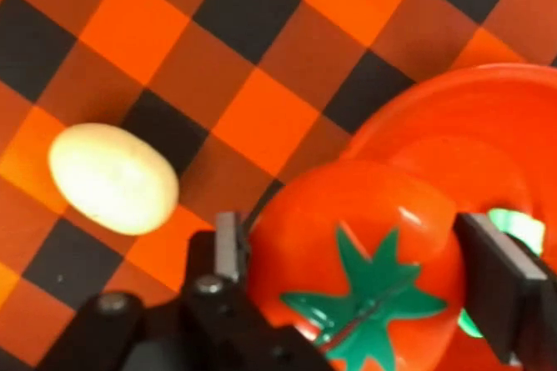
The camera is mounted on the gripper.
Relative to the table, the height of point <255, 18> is 0.0 cm.
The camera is 30.9 cm above the table.
